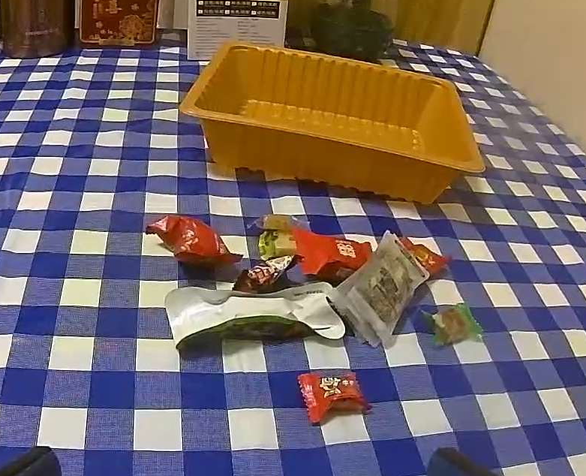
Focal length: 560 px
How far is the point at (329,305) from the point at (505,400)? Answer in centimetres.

13.9 centimetres

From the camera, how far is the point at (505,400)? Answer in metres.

0.355 metres

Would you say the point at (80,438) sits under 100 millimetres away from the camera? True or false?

False

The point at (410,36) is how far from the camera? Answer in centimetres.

94.0 centimetres

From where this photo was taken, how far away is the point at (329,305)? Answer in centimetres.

37.1 centimetres

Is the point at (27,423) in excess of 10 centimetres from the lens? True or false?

True

